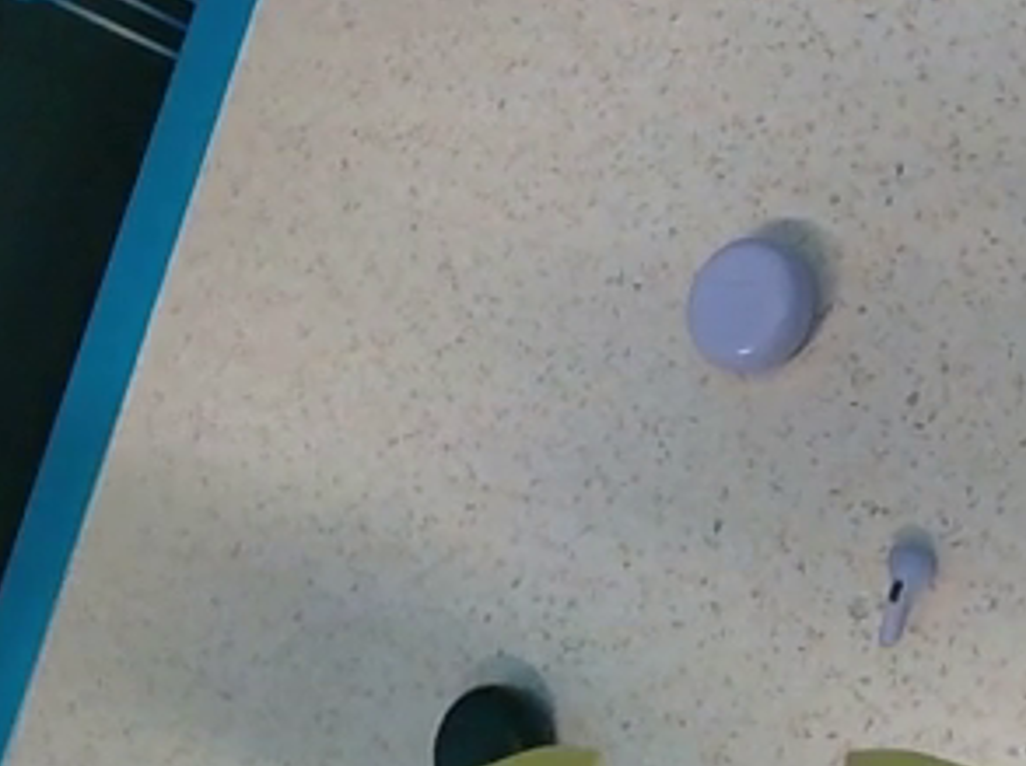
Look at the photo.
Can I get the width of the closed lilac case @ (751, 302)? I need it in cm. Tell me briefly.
4.8 cm, roughly.

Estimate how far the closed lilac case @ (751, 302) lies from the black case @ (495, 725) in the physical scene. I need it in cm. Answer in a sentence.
They're about 18.1 cm apart.

